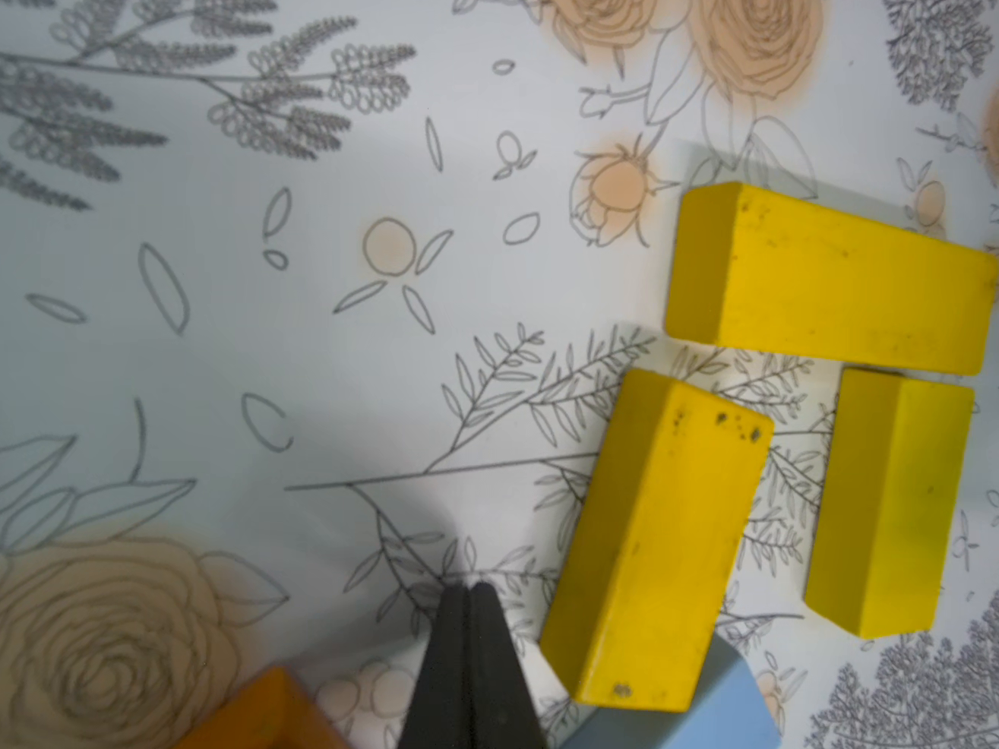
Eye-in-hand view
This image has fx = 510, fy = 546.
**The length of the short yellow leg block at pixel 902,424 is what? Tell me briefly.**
That's around 5.9cm.

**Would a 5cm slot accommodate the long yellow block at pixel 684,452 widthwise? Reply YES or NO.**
YES.

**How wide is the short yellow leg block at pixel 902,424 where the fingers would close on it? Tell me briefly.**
It's about 3.2cm across.

